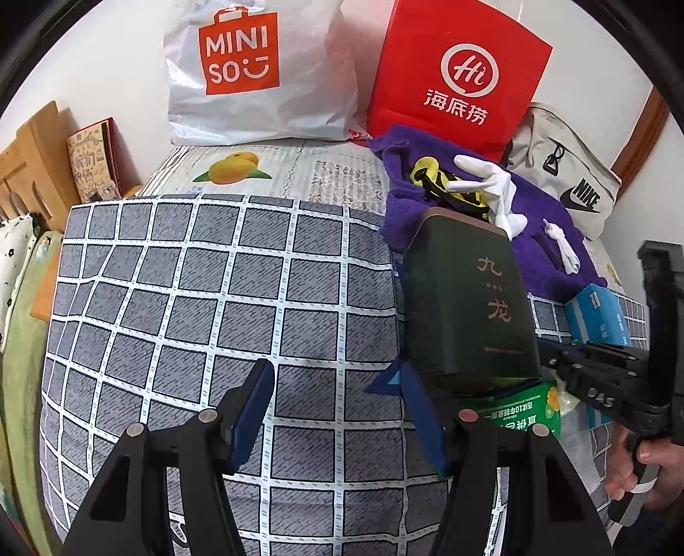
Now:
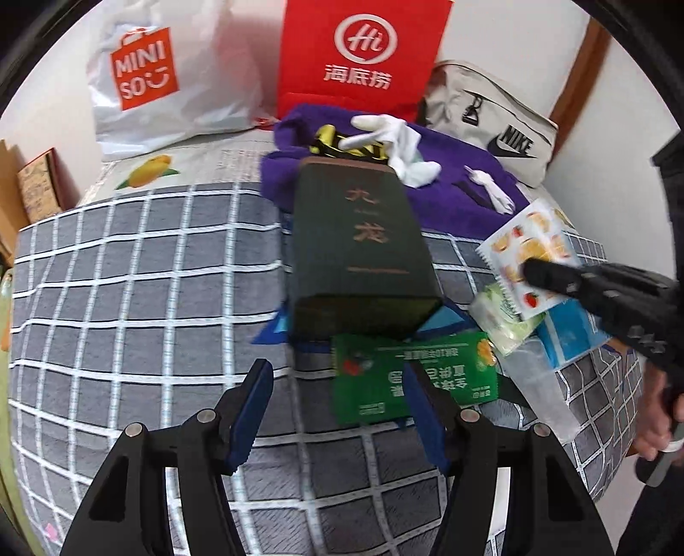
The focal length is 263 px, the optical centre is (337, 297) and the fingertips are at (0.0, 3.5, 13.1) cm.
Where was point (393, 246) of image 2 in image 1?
[513, 326]
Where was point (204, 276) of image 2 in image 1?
[314, 313]
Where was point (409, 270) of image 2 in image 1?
[524, 350]
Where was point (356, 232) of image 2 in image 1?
[489, 309]
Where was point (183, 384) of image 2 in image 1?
[287, 426]
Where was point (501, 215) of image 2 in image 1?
[569, 276]
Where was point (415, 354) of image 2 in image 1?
[499, 413]
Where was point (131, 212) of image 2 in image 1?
[220, 218]
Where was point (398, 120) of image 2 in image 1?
[504, 173]
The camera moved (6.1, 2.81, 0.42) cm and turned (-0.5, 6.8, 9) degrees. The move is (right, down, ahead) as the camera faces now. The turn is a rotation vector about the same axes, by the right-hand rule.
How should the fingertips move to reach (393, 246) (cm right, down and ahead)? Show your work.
In image 1: (513, 326)
Lens distortion: too large to triangulate
Estimated depth ≈ 13.8 cm
Right of the camera = (x - centre x) · depth / focal length = (393 - 337) · 13.8 / 263 = 2.9 cm
Down from the camera = (y - centre y) · depth / focal length = (246 - 297) · 13.8 / 263 = -2.7 cm
From the fingertips = (right, down, depth) - fingertips = (2.9, -2.7, 13.8) - (0.0, 3.5, 13.1) = (2.9, -6.2, 0.7) cm
Between the fingers? no
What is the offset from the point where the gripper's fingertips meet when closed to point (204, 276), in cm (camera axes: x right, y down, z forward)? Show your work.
In image 1: (314, 313)
Lens distortion: too large to triangulate
Estimated depth ≈ 17.3 cm
Right of the camera ≈ -9.6 cm
Down from the camera ≈ -1.5 cm
From the fingertips = (right, down, depth) - fingertips = (-9.6, -1.5, 17.3) - (0.0, 3.5, 13.1) = (-9.6, -5.0, 4.2) cm
Between the fingers? no
